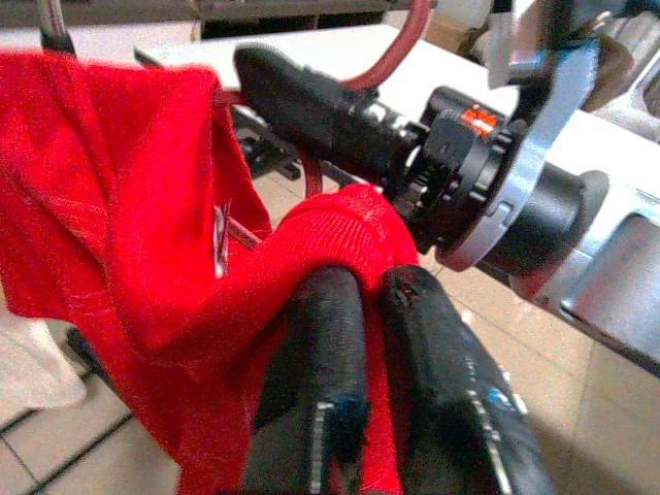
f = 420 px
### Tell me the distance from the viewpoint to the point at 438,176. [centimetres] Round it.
14 centimetres.

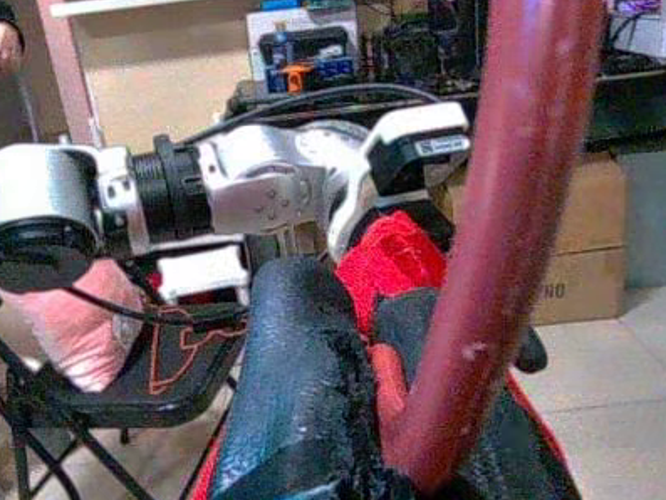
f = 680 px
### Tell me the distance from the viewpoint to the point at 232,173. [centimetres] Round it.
39 centimetres.

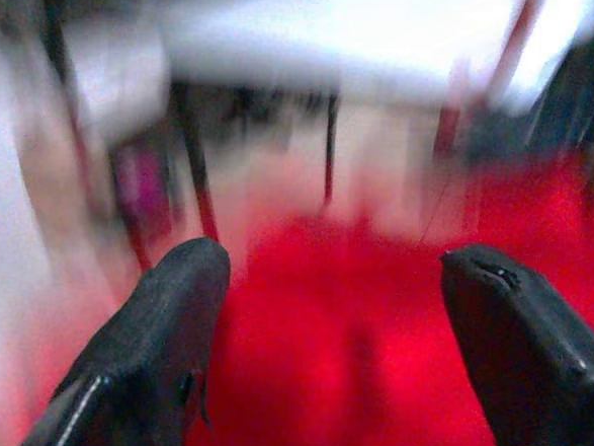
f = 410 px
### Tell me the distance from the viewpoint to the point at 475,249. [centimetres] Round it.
9 centimetres.

